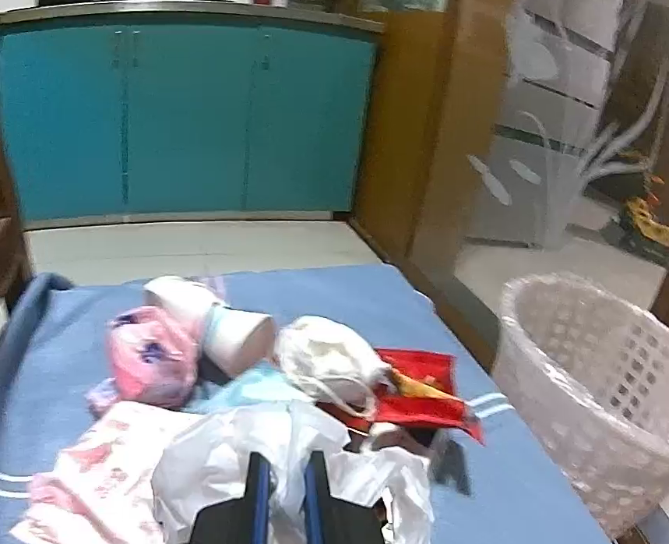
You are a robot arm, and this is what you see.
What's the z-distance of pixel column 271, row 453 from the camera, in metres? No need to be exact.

0.11

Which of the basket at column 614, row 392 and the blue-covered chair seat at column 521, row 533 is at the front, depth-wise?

blue-covered chair seat

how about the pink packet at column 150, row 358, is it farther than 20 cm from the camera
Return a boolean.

True

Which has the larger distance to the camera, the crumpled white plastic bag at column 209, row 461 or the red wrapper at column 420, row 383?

red wrapper

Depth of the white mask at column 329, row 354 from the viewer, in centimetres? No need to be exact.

29

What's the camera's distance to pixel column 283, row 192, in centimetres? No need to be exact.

174

